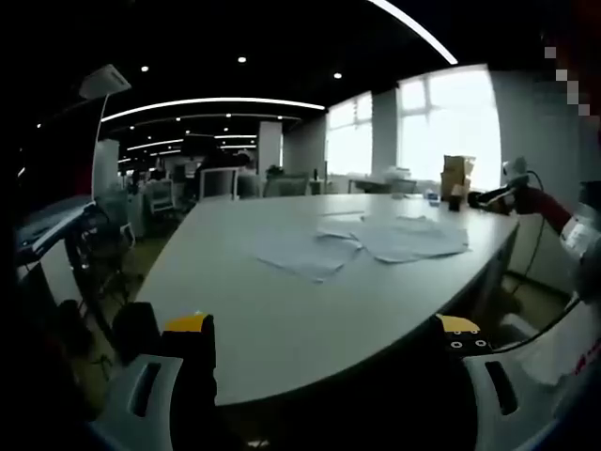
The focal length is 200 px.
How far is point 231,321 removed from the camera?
19.6cm

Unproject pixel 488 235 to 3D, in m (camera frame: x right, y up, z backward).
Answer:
(0.643, -0.036, -0.540)

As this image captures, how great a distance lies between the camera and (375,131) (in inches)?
128.36

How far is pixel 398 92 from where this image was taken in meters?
2.611

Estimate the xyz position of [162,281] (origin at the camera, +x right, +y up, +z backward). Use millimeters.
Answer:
(-262, -93, -247)

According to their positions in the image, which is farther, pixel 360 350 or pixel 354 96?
pixel 354 96

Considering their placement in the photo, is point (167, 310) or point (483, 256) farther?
point (483, 256)

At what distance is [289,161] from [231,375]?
690.7 centimetres

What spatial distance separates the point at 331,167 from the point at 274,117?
2.471 m

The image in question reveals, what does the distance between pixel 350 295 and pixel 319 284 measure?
0.052 metres

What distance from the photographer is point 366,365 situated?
0.154 metres

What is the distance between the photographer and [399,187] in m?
2.313

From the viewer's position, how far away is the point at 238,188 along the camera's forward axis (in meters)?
2.137

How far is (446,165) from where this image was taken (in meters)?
1.482

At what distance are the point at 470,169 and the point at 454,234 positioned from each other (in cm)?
145.8

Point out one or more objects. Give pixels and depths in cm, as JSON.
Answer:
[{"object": "cardboard box", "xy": [457, 174], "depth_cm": 142.6}, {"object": "white table", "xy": [282, 319], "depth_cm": 21.1}]

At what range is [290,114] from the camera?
17.379ft
